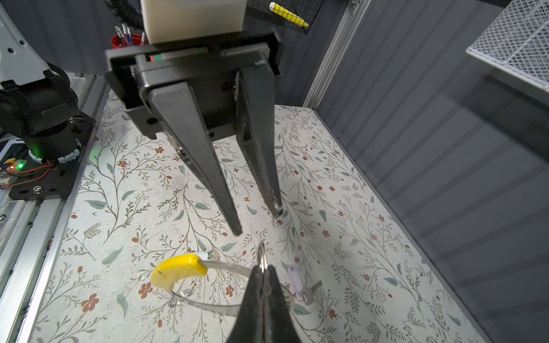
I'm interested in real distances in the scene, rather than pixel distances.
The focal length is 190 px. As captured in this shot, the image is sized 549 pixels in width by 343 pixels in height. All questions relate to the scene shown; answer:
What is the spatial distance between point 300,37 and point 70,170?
715mm

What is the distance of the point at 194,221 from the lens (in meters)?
0.369

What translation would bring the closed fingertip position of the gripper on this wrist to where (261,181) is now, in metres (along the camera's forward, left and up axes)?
(0.034, 0.001, 0.042)

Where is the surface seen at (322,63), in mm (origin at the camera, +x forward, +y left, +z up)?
(757, -229, 381)

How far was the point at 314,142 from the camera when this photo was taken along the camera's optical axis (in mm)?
668

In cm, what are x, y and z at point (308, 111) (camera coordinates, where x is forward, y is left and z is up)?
(80.4, -18.5, 21.8)

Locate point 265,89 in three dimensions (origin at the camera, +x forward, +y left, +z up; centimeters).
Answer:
(11.2, -0.1, 4.2)

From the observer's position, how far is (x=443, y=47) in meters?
0.455

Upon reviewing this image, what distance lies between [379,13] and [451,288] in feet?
2.389

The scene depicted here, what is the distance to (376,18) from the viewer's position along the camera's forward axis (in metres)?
0.602

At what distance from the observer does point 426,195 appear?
0.500m

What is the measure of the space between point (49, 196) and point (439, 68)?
0.841 m

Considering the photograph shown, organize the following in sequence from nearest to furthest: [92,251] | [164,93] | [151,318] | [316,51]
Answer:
[164,93]
[151,318]
[92,251]
[316,51]

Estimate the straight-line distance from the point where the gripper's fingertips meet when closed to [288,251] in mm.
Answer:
311

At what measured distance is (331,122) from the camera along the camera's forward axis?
796 millimetres

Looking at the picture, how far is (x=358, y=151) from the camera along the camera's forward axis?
683 mm

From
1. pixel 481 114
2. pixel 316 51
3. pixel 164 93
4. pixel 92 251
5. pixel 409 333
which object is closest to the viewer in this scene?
pixel 164 93

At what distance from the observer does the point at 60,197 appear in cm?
32.8

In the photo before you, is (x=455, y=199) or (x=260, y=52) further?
(x=455, y=199)

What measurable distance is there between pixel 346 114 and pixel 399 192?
316 mm

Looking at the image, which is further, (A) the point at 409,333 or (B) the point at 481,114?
(B) the point at 481,114

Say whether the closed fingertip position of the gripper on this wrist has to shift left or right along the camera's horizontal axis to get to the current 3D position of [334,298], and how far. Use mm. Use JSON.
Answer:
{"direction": "right", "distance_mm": 128}

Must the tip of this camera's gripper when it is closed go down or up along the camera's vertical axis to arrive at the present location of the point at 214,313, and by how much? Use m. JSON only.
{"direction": "down", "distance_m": 0.155}

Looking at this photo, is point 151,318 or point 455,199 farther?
point 455,199

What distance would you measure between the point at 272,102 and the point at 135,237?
0.337 meters

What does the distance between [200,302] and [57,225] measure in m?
0.259

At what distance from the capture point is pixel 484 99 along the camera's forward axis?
1.307 ft
